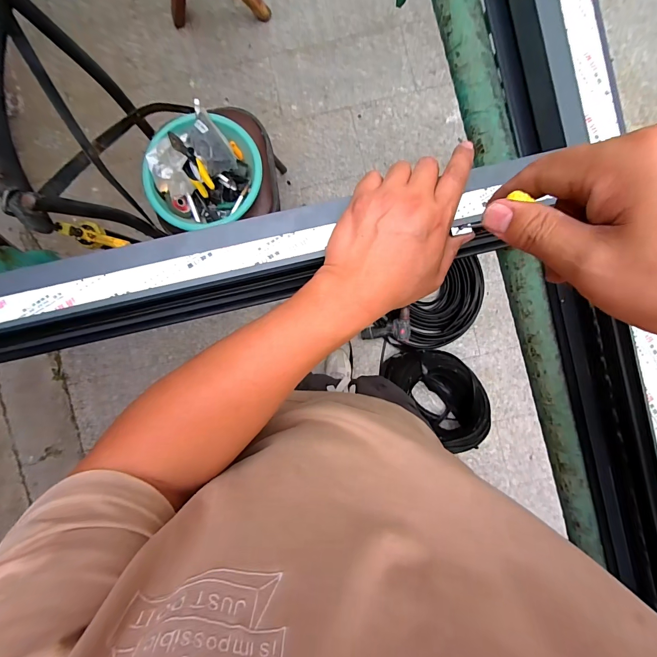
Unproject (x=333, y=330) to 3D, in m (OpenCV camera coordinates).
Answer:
(0.004, 0.001, 0.291)

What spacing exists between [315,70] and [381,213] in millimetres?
1564

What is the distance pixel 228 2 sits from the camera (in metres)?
1.480

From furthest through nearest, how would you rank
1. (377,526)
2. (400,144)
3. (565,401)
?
(400,144)
(565,401)
(377,526)

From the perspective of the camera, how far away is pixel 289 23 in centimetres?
148.5

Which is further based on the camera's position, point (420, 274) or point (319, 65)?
point (319, 65)

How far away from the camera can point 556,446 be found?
42.4 cm

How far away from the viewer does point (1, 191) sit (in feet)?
2.029

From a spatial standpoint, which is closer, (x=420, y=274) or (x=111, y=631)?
(x=111, y=631)

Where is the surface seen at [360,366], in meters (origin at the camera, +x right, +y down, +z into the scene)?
(0.141, 0.162, 1.466)

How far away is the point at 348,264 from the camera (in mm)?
300

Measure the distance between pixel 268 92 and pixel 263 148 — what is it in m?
0.679

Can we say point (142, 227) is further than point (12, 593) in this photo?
Yes

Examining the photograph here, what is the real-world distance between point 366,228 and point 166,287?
200 millimetres

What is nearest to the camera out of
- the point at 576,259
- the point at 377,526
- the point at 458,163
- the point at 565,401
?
the point at 576,259

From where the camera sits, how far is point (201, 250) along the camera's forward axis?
32.9 centimetres

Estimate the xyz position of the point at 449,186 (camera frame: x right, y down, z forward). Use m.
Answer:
(0.107, -0.124, 0.298)

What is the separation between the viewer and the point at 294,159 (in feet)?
4.844

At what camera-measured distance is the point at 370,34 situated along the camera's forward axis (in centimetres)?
148.6

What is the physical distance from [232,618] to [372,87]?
70.43 inches

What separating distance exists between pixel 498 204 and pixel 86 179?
1.777 m

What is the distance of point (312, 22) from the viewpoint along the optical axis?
1482mm

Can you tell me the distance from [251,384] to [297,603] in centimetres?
14.7
